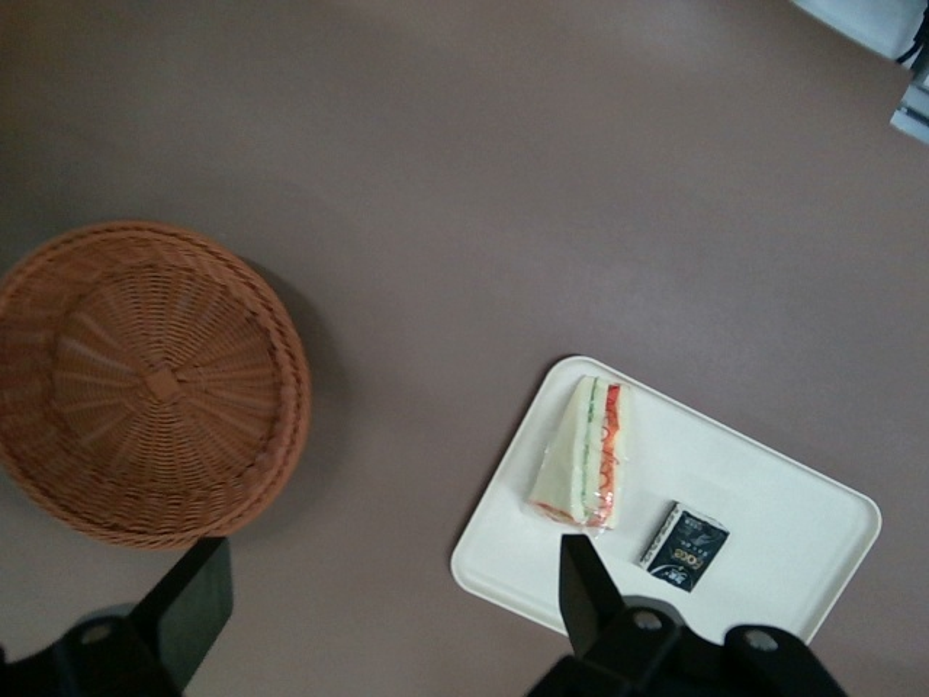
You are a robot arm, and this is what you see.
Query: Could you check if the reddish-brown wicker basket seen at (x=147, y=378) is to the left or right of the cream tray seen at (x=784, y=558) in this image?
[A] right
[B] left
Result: B
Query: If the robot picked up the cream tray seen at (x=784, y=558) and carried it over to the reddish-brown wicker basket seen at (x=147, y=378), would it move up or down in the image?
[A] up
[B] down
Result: A
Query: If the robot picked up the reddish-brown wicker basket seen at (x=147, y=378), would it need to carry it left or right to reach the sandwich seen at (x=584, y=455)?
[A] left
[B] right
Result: B
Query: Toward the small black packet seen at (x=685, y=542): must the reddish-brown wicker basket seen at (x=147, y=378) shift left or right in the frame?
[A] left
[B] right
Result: B
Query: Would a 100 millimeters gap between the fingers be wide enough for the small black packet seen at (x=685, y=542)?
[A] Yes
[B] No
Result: A
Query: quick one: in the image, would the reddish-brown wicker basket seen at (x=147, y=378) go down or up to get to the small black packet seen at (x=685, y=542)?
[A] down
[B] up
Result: A
